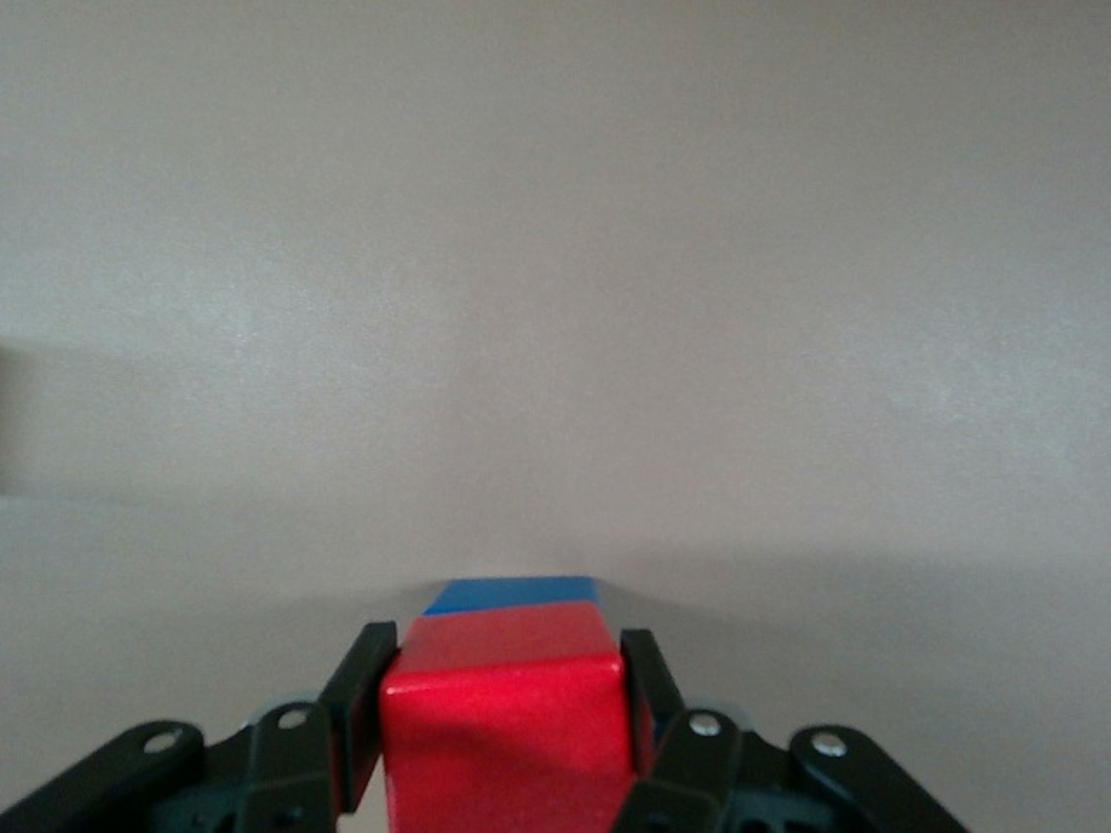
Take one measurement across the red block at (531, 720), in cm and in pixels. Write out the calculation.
True span ≈ 4.9 cm
Edge pixels: (383, 732), (626, 714)
Apparent span = √((626 − 383)² + (732 − 714)²) = 244 px
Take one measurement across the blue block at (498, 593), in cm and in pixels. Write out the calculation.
True span ≈ 5.1 cm
Edge pixels: (438, 598), (594, 586)
Apparent span = √((594 − 438)² + (598 − 586)²) = 156 px
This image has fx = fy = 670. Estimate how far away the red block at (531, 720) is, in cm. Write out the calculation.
Depth = focal length × true span / apparent span = 670 × 4.9 / 244 = 13.5 cm
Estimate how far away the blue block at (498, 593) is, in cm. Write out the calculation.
Depth = focal length × true span / apparent span = 670 × 5.1 / 156 = 21.9 cm
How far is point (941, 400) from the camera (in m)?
0.233
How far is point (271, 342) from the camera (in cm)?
23.8
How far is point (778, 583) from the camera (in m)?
0.231
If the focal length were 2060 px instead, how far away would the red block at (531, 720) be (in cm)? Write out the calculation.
Depth = focal length × true span / apparent span = 2060 × 4.9 / 244 = 41.4 cm
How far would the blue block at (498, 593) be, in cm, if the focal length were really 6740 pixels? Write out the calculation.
Depth = focal length × true span / apparent span = 6740 × 5.1 / 156 = 220.3 cm
